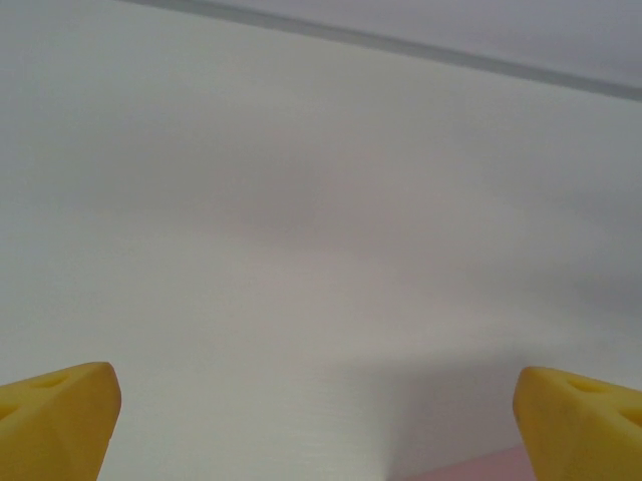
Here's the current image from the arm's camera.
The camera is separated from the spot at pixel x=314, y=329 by 12.0 inches.
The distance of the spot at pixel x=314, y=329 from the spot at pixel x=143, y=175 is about 7.4 inches.
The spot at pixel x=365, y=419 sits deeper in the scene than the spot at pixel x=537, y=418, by 7.9 inches.
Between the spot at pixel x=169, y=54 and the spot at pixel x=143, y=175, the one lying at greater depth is the spot at pixel x=169, y=54.
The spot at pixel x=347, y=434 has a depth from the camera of 11.0 inches.
